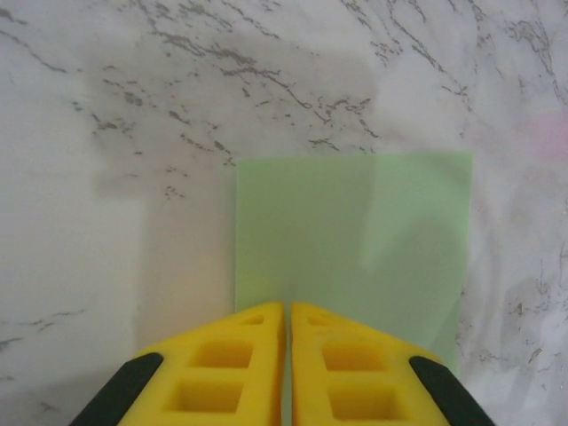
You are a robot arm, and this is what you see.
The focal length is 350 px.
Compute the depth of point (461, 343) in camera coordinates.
147 mm.

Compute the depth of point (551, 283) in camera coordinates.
189 mm.

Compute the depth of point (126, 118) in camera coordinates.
67 mm.

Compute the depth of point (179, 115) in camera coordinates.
72 mm.

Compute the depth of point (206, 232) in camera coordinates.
79 mm.

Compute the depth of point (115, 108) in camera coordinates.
65 mm.

